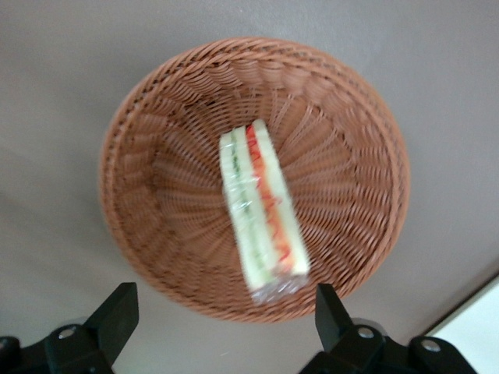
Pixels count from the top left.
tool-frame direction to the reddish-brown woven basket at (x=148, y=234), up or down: Down.
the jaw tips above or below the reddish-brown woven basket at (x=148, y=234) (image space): Below.
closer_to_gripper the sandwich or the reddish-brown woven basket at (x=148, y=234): The sandwich.
